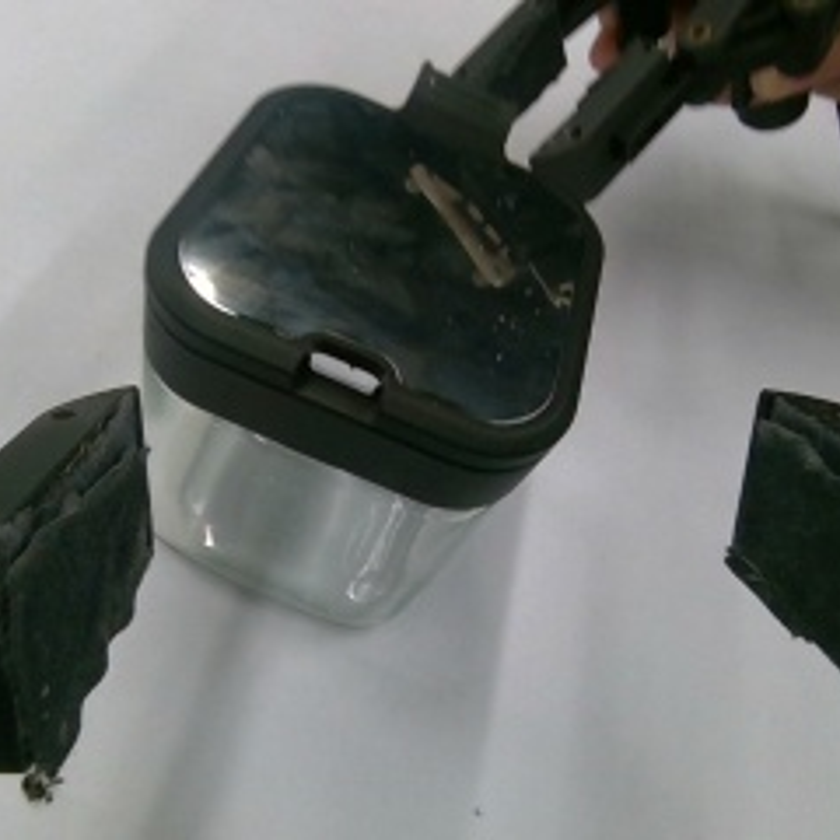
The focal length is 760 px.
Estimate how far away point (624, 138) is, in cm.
17.8
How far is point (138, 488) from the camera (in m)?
0.091
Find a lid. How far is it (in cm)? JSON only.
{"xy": [376, 267], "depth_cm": 12.8}
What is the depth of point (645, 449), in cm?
23.9
